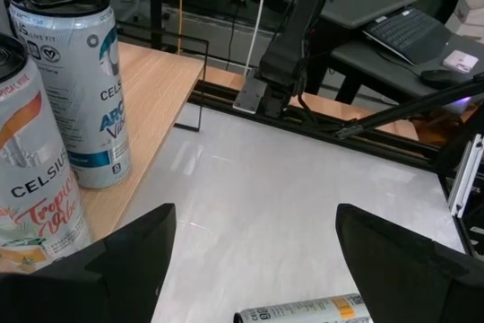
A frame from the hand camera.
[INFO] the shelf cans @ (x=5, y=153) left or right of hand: left
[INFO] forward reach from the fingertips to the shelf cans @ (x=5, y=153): 2.2 centimetres
